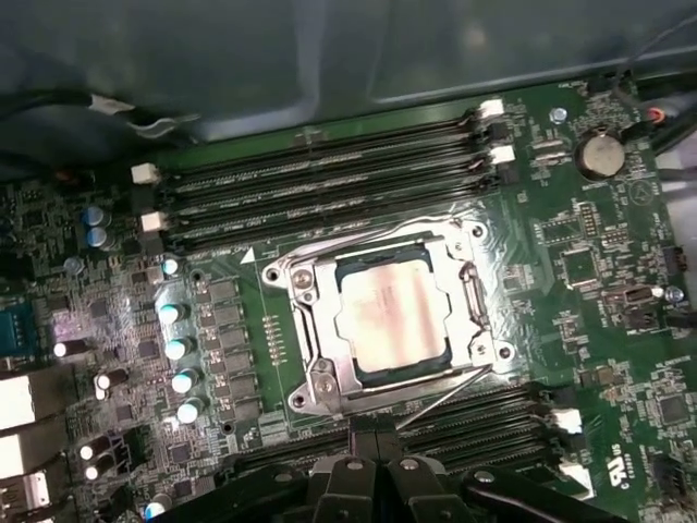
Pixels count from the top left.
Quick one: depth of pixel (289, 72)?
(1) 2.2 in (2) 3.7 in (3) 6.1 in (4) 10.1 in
(3)
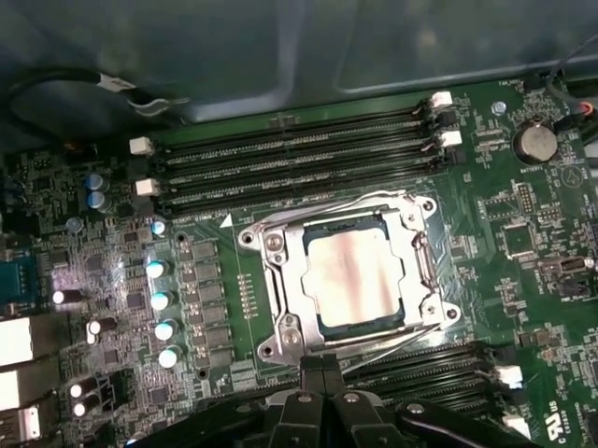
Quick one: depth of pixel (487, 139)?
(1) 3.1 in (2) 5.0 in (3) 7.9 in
(3)
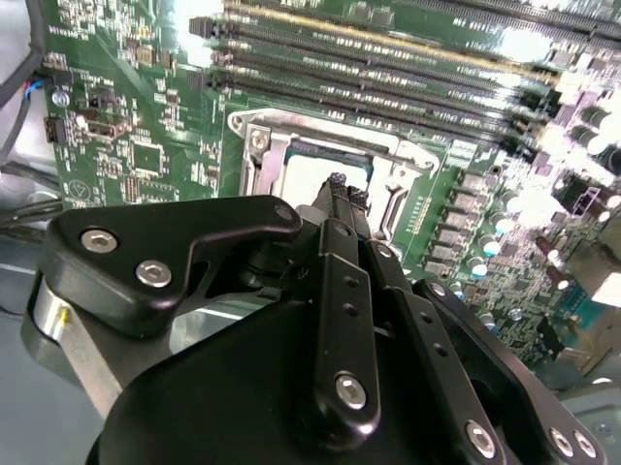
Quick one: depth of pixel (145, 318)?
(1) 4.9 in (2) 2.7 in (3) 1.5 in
(2)
